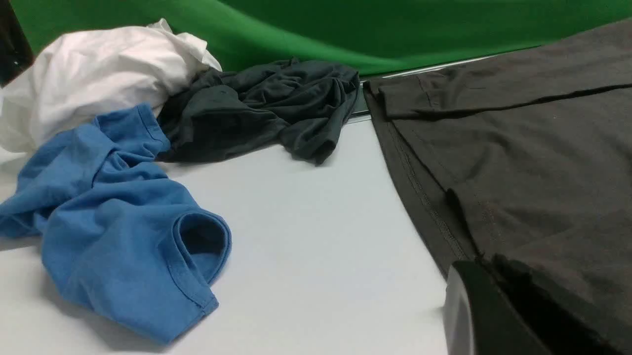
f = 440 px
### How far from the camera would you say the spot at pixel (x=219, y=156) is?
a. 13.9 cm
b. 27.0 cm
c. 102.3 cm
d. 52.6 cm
d

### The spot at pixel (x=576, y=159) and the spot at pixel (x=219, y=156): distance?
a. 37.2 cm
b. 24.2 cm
a

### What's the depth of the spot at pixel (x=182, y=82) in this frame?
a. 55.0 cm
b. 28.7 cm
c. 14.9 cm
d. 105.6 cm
a

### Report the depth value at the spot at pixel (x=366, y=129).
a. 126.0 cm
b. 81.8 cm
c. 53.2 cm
c

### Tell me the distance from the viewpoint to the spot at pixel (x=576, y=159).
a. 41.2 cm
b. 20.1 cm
a

